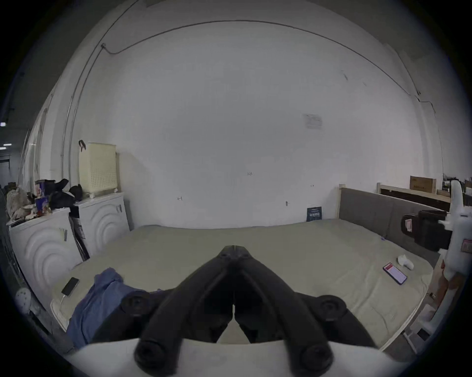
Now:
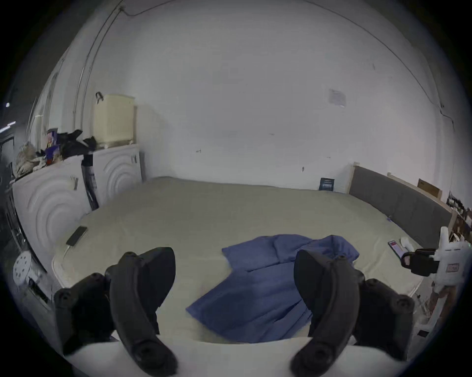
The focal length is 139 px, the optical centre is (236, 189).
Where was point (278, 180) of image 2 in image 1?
[263, 218]
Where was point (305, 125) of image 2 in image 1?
[283, 158]
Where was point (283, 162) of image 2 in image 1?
[265, 200]
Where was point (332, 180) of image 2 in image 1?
[320, 208]
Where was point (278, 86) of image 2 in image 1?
[252, 123]
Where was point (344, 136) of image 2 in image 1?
[326, 160]
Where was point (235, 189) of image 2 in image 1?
[218, 236]
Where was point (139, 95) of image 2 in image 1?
[120, 141]
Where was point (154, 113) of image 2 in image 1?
[135, 161]
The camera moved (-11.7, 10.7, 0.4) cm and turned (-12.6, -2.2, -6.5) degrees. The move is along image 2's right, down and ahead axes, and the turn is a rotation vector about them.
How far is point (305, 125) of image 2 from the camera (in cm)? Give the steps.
In image 1: (283, 158)
Lens distortion: too large to triangulate
Depth: about 107.9 cm
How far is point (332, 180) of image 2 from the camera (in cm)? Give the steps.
In image 1: (320, 208)
Lens distortion: too large to triangulate
Depth: about 122.8 cm
